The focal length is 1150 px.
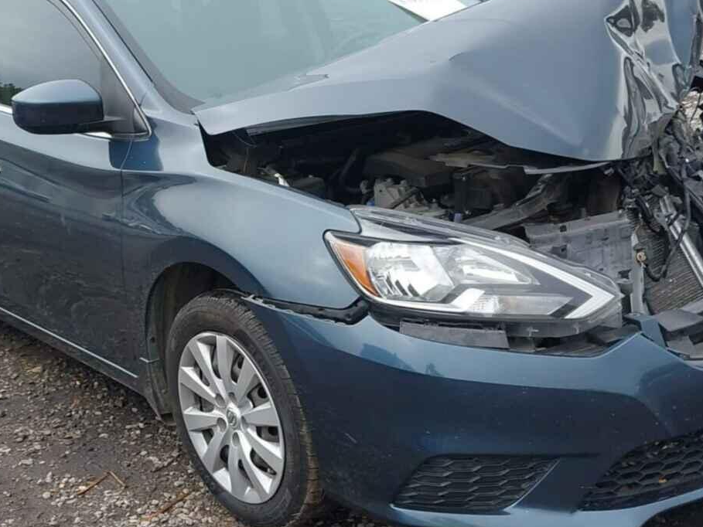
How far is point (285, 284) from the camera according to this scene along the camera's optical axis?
121 inches

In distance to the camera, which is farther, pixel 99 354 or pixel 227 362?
pixel 99 354

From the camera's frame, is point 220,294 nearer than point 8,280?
Yes

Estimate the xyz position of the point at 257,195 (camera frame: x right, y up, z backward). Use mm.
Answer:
(-266, 192, -3233)

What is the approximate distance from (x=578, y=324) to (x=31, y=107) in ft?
5.84

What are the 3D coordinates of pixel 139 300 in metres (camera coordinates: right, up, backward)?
(-0.68, -0.12, -3.66)

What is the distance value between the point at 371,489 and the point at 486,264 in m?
0.66

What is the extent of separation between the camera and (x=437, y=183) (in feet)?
11.4

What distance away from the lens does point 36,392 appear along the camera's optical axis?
15.3ft

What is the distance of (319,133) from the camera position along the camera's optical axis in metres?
3.44

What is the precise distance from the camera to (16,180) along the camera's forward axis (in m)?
4.14

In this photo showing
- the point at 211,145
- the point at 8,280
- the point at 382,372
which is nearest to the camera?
the point at 382,372

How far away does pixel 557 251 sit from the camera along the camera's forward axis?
334 cm

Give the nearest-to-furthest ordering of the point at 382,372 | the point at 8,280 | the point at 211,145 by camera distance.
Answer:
the point at 382,372 → the point at 211,145 → the point at 8,280

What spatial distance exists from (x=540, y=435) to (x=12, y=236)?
2.29 m

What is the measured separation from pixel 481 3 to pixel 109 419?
2049 millimetres

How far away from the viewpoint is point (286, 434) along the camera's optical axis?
10.3 feet

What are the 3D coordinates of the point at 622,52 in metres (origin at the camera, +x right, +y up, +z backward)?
(0.74, 0.58, -3.29)

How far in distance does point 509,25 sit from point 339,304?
3.13 ft

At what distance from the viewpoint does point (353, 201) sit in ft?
11.6

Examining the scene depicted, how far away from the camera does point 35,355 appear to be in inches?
199

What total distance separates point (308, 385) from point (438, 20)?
1.34 meters

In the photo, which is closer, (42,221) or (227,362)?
(227,362)
